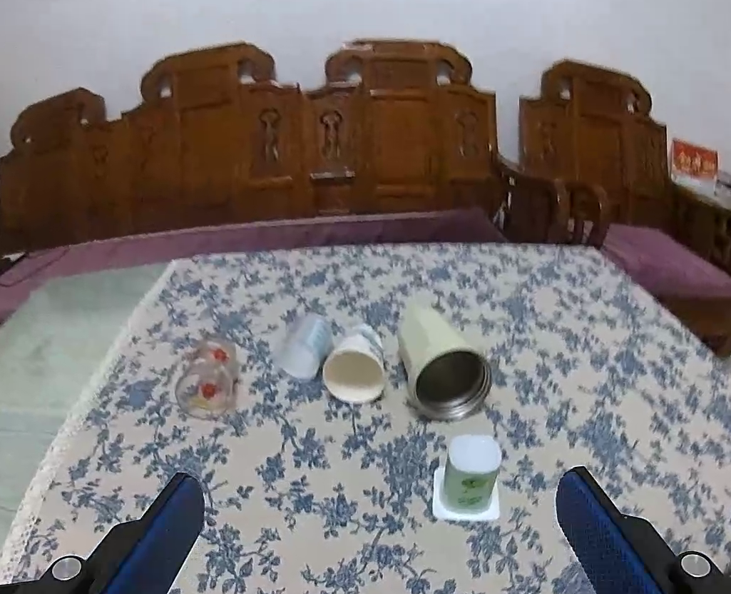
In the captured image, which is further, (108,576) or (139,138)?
(139,138)

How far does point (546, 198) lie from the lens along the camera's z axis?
1.077 m

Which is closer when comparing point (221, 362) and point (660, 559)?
point (660, 559)

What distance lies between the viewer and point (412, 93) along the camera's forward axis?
1.473 metres

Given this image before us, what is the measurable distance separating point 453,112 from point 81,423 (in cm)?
149.3

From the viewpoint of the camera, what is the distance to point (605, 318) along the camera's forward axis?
2.208 ft

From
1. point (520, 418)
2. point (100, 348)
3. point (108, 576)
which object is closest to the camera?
point (108, 576)

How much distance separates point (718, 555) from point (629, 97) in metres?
1.784

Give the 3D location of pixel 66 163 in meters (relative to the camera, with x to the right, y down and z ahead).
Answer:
(-1.233, -0.594, 1.454)

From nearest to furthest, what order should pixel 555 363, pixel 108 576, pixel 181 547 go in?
pixel 108 576
pixel 181 547
pixel 555 363

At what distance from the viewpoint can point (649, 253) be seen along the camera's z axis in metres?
1.224

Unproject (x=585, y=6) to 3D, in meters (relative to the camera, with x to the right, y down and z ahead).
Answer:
(0.857, -1.214, 1.329)

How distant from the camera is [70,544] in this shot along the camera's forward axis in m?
0.307

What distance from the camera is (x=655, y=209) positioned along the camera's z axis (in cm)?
155.8

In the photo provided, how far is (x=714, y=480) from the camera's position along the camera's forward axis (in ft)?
1.152

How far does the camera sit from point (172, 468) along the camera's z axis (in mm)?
408

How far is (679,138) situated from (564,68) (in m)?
0.661

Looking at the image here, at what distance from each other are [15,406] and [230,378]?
1.231 feet

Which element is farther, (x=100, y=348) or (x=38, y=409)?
(x=100, y=348)

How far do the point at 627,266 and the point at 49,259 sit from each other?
6.522 feet

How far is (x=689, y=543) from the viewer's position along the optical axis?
289mm

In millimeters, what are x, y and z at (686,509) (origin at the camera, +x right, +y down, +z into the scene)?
(336, 210, 326)

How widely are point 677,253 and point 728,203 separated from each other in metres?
0.409
